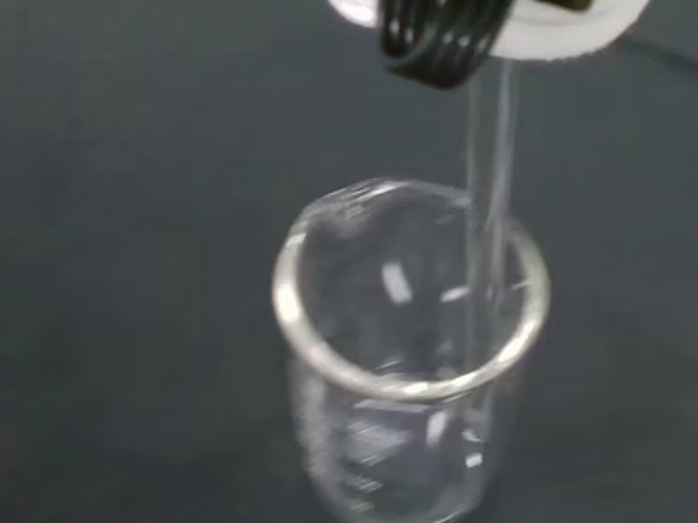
> What is the depth value of pixel column 314, row 71? Give it in cm. Answer in JSON.
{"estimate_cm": 45}
> How far off is pixel column 649, row 449 from whoever took this picture? Give it in cm. Answer in JSON.
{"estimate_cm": 34}
> Give me the depth of pixel column 223, row 398. Give it in cm. Answer in JSON.
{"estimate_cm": 35}
